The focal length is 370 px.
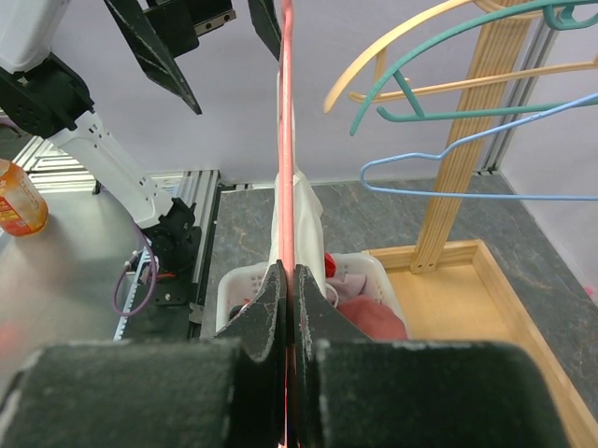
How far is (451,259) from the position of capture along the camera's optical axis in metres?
0.70

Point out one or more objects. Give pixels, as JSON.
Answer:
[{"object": "white cloth", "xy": [304, 205]}, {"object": "wire", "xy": [287, 140]}]

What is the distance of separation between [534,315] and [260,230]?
0.55 meters

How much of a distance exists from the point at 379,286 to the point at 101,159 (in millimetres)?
454

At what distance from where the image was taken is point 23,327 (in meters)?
0.65

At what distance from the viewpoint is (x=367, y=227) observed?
0.80 metres

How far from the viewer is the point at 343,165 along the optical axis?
37.61 inches

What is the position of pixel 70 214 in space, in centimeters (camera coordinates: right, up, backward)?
(-53.8, 2.5, -85.8)

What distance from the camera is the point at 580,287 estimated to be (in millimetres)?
673

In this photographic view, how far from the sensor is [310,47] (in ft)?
2.46

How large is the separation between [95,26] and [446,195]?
2.393 feet

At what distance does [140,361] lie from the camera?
0.03 m

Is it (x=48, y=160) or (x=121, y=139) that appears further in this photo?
(x=48, y=160)

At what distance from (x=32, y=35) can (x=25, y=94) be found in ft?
0.22

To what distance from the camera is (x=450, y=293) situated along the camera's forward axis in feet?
2.19

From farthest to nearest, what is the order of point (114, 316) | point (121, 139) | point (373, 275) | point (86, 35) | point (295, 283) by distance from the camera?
point (121, 139), point (86, 35), point (114, 316), point (373, 275), point (295, 283)

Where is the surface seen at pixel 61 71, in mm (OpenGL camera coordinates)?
(-301, 196, -461)

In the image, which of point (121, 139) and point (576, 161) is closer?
point (576, 161)
